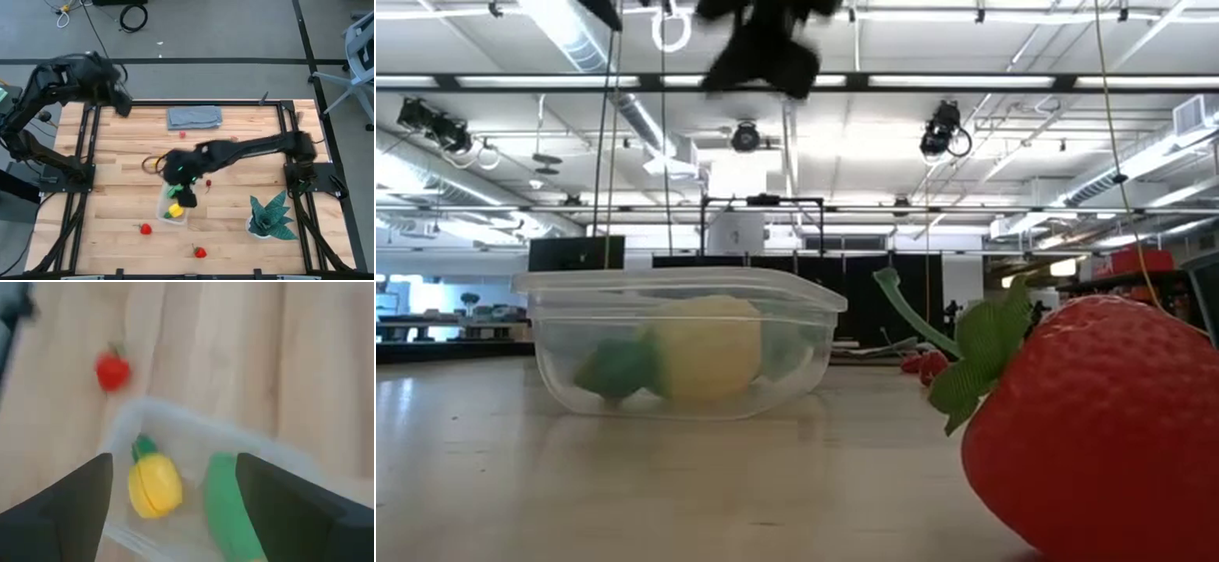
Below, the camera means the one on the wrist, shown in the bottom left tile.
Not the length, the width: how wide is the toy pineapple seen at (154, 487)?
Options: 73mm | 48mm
48mm
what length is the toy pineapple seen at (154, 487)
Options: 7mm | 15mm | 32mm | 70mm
70mm
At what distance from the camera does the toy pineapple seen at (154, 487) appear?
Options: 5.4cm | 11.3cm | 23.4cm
23.4cm
